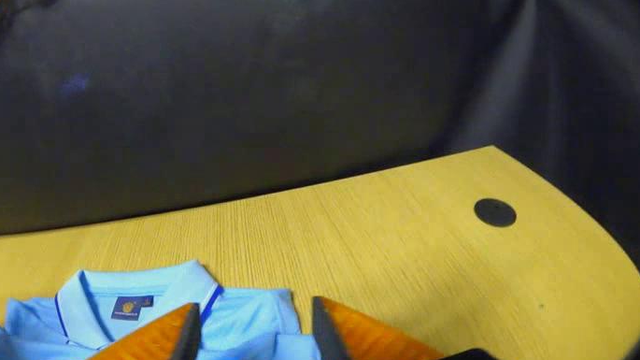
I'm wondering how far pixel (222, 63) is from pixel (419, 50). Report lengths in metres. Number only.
0.242

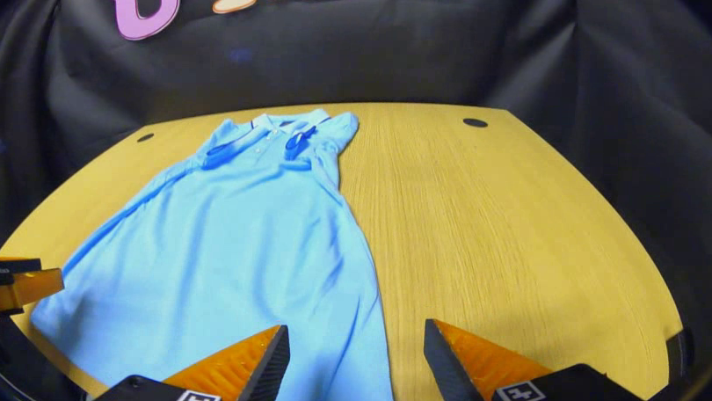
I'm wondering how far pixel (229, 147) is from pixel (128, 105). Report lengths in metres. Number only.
0.528

